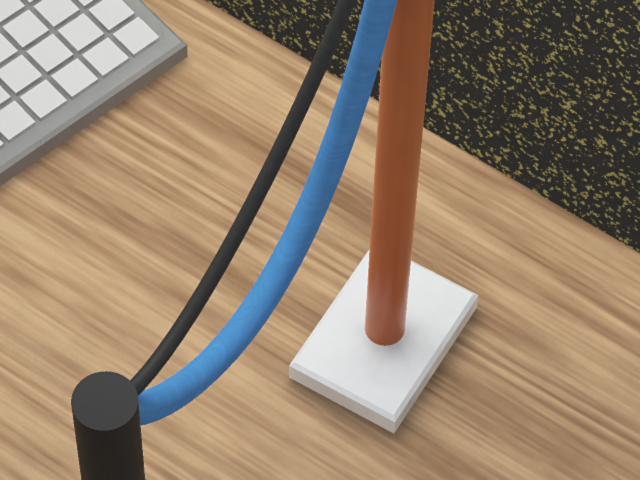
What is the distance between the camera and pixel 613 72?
4.907 feet

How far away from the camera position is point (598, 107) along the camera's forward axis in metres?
1.531

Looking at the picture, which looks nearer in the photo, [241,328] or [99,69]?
[241,328]

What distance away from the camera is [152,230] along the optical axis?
125.6cm

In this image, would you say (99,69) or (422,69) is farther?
(99,69)

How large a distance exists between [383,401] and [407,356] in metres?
0.026

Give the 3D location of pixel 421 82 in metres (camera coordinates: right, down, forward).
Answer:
(0.039, -0.061, 1.035)

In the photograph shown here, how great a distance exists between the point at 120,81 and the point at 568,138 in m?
0.379

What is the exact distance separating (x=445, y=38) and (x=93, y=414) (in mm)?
721

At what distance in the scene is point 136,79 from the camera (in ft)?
4.221

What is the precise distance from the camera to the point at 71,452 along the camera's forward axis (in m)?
1.195

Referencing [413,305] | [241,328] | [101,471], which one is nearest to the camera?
[101,471]

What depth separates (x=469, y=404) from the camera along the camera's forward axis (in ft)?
3.974

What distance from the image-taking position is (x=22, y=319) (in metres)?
1.230

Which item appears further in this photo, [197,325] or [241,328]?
[197,325]

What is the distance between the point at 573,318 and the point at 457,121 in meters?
0.415

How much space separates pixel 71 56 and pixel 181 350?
0.536 ft

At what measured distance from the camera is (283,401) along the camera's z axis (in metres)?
1.210

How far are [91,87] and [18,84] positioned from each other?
0.035m

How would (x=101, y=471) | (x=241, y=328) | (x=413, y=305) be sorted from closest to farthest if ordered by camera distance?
(x=101, y=471) → (x=241, y=328) → (x=413, y=305)

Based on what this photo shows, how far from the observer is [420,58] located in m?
1.019

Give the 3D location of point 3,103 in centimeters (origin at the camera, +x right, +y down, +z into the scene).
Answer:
(-15.1, -6.5, 127.4)

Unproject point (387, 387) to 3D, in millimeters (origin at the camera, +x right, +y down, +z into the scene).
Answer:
(30, 66, 1198)
